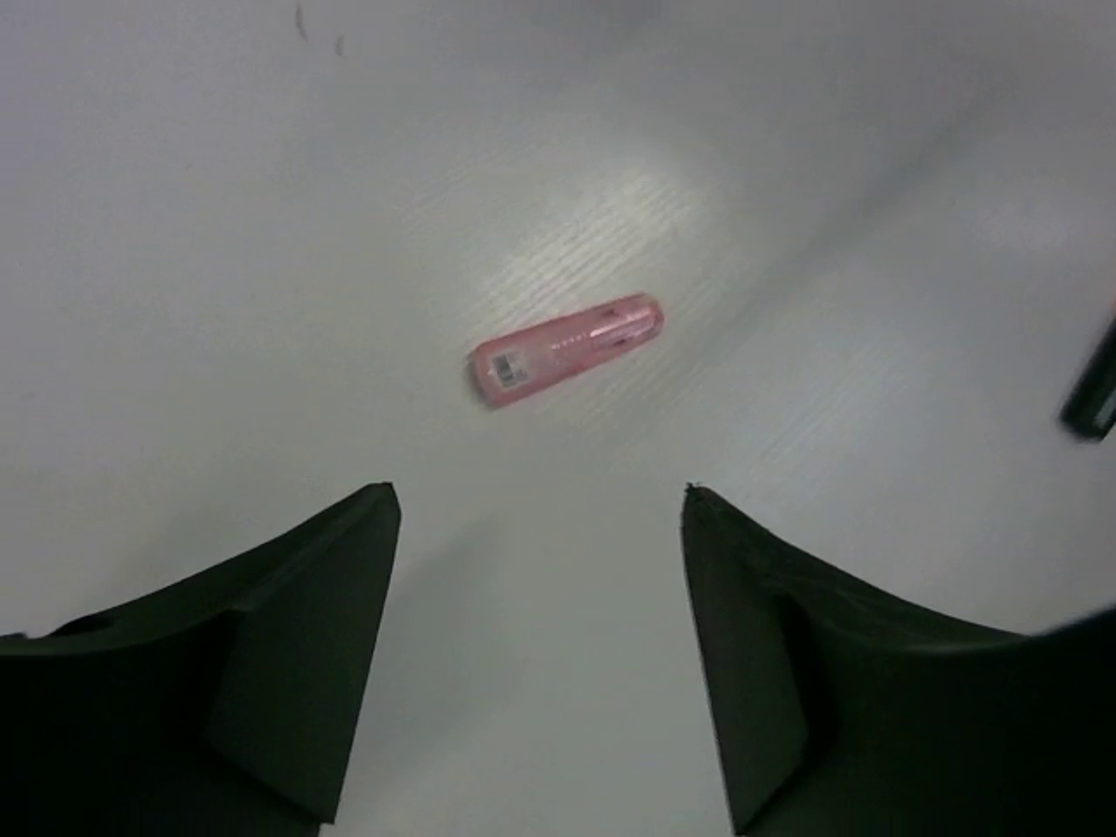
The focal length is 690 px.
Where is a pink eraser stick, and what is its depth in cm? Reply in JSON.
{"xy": [517, 365], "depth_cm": 27.8}
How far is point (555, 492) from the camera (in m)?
0.30
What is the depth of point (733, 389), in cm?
31.2
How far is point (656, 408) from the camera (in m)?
0.30
